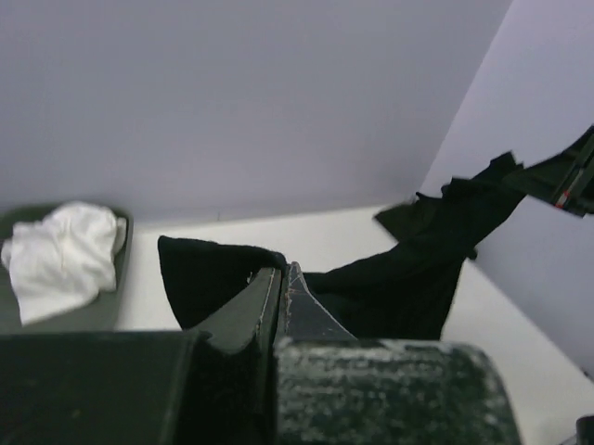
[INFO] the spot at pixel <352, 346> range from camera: 3.2cm
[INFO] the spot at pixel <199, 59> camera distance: 69.2cm
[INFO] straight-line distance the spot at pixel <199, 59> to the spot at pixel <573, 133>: 81.7cm
